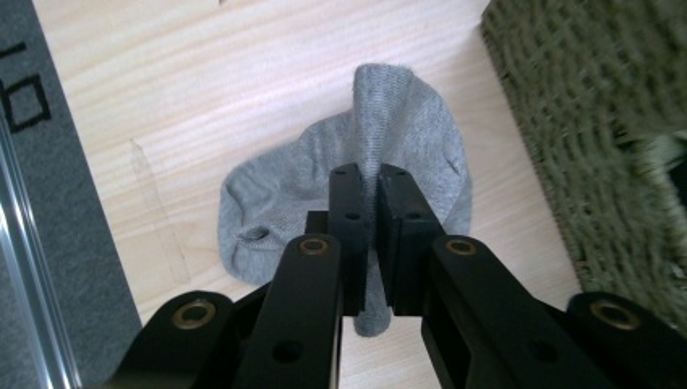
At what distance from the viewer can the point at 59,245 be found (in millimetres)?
882

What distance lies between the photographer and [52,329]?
870 mm

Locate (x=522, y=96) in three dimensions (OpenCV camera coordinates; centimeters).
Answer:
(9.3, -5.1, 18.1)

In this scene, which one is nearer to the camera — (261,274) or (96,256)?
(261,274)

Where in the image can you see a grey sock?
(405, 138)

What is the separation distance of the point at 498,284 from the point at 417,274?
24 mm

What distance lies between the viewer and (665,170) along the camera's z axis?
12.2 centimetres

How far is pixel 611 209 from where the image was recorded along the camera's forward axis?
0.486 feet

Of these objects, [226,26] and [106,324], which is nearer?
[226,26]

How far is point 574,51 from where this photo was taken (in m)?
0.14

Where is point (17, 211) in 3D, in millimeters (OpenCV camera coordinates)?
(-828, 42, 885)

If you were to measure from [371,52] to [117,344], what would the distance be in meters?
0.99

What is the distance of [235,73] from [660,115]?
195 mm

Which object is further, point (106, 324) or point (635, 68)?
point (106, 324)

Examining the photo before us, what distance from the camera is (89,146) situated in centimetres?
20.9

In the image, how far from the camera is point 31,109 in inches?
35.28

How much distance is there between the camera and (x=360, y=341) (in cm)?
19.8

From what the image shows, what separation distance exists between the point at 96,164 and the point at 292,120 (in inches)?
4.76
